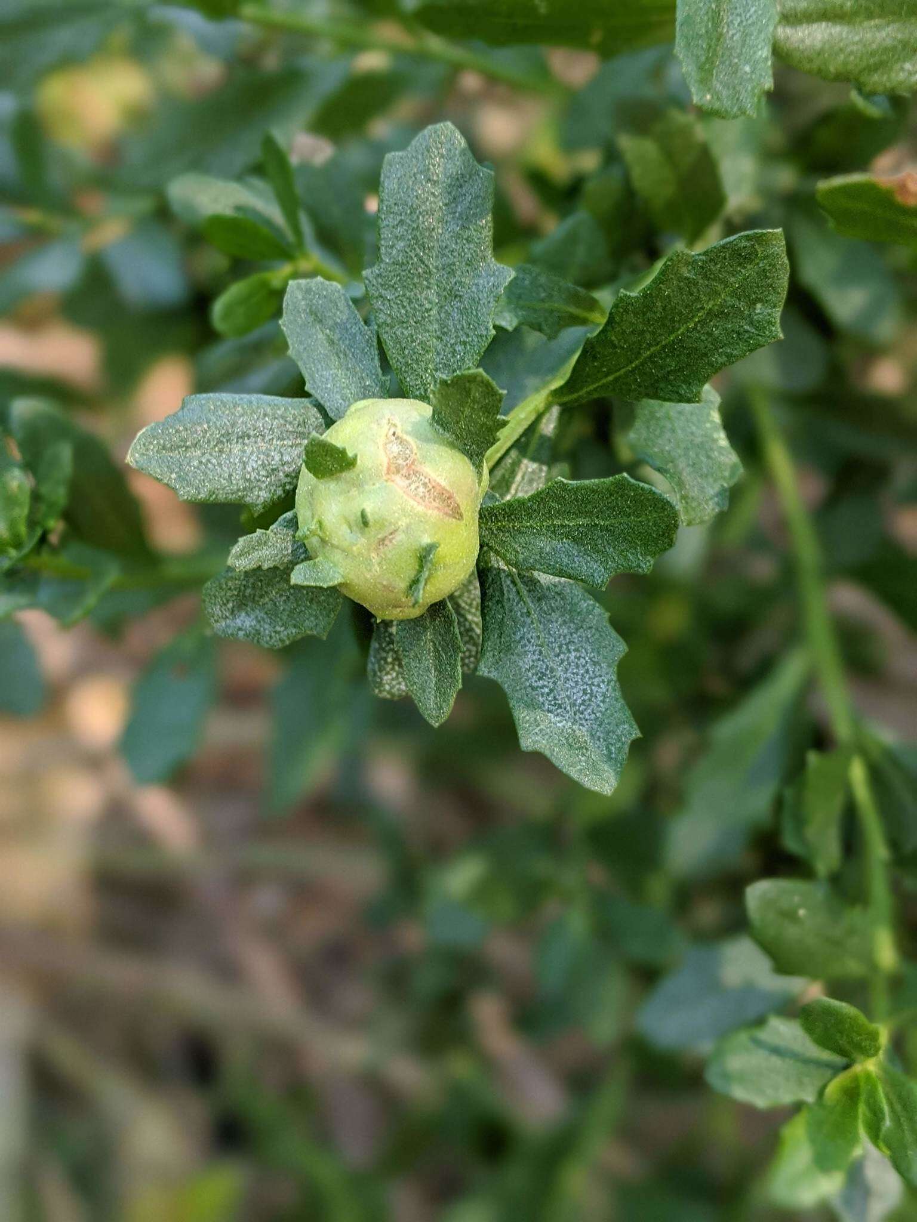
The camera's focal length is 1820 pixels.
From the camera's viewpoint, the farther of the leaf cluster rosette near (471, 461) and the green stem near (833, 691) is the green stem.
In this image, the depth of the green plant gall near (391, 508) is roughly 0.129 m.
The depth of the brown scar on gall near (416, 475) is 0.129 m.
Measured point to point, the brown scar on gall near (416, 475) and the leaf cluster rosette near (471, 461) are 0.006 m apart.
